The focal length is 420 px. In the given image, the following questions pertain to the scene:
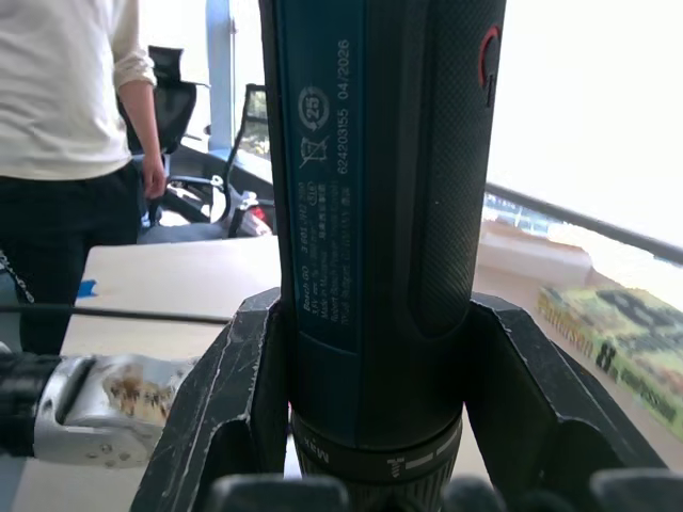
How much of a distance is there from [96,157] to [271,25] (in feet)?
3.510

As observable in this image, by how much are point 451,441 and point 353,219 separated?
5.2 cm

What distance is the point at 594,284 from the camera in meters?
0.654

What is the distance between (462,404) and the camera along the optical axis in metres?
0.085

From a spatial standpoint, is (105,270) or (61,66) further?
(61,66)

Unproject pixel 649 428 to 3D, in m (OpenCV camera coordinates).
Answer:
(0.289, 0.165, 0.389)

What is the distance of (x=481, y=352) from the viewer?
0.254 feet

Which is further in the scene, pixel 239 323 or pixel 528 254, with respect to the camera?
pixel 528 254

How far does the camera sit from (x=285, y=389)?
0.081m

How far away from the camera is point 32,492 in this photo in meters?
0.287

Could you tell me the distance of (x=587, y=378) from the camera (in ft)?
0.204

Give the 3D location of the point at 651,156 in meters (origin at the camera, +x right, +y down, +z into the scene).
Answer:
(0.597, -0.186, 0.799)

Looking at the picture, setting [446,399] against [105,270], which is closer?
[446,399]

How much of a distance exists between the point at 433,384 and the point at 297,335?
26 mm

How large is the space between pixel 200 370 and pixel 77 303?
1.706ft

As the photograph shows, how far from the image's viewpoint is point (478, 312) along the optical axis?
0.259 ft

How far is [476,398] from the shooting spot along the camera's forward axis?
0.262ft

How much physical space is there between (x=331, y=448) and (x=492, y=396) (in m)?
0.031

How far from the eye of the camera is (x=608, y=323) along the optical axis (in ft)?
1.634

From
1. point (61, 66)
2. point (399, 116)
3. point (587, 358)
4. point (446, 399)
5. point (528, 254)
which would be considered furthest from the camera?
point (61, 66)

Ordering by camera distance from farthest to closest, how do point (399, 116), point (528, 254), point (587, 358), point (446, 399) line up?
point (528, 254)
point (587, 358)
point (446, 399)
point (399, 116)

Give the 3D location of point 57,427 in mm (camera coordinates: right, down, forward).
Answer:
(-150, 92, 219)

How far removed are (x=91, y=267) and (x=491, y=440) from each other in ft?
2.058
